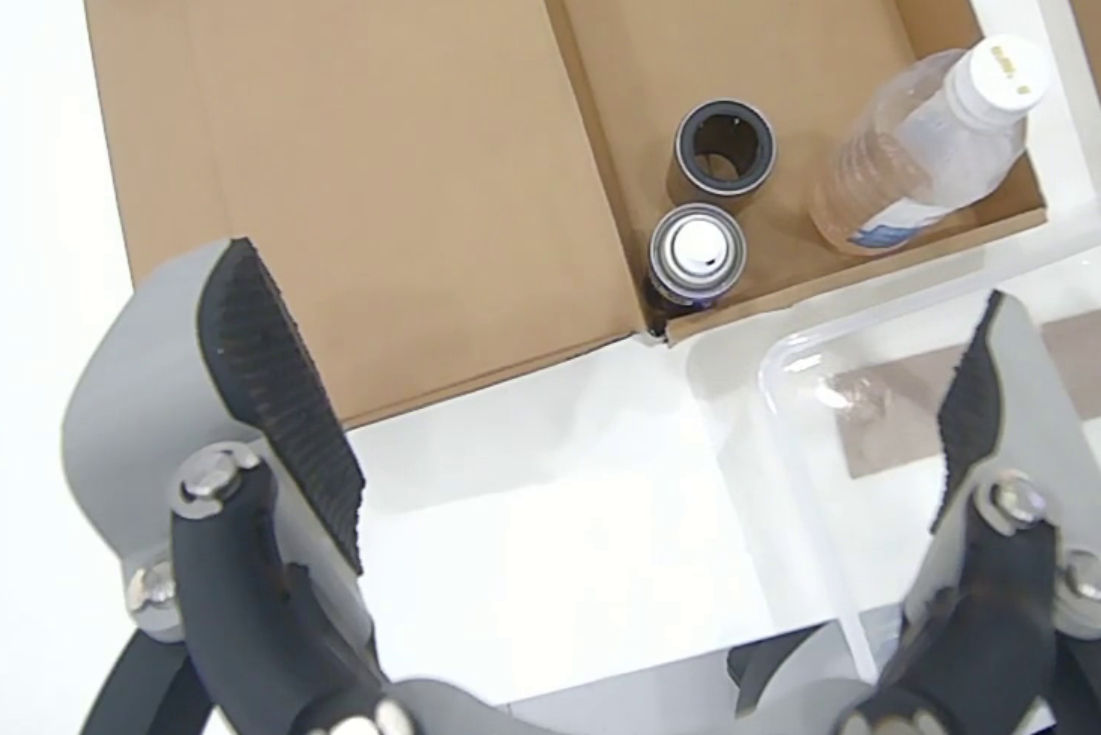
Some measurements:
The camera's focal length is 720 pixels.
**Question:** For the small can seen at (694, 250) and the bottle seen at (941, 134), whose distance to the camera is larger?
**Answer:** small can

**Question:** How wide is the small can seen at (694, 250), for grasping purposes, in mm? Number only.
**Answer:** 46

